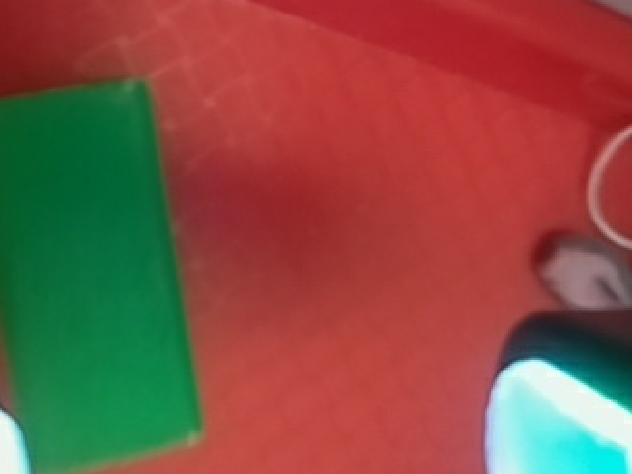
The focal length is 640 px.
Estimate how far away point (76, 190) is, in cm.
10.4
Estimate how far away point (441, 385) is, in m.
0.141
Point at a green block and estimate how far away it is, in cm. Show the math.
Location: (78, 275)
Edges: (50, 91), (111, 464)
Size in pixels = √((111 − 50)² + (464 − 91)²) = 378 px
Actual size ≈ 6.5 cm
Depth = focal length × actual size ÷ size in pixels = 640 × 6.5 ÷ 378 = 11.0 cm
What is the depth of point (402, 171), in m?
0.130
